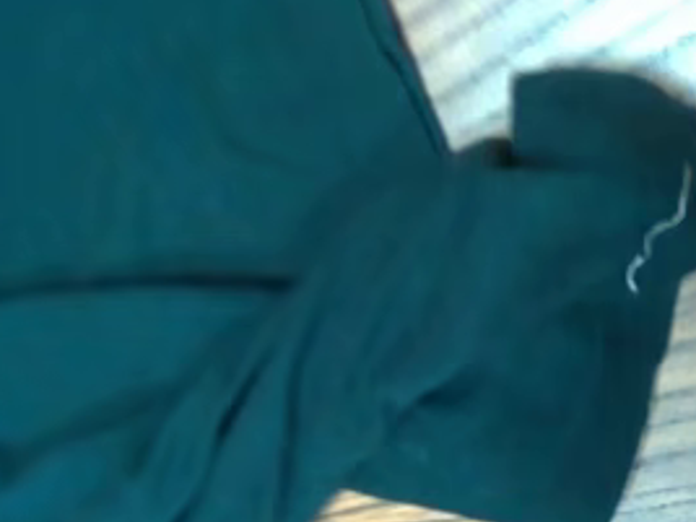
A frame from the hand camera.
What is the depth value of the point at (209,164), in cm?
Somewhere near 25.5 cm.
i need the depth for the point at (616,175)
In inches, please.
Depth: 7.8 in.
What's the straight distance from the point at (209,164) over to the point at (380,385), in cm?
Best guess: 8.3 cm.
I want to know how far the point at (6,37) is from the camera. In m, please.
About 0.279 m.
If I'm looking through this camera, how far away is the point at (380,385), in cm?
Approximately 23.6 cm.
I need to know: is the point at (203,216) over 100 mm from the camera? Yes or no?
Yes
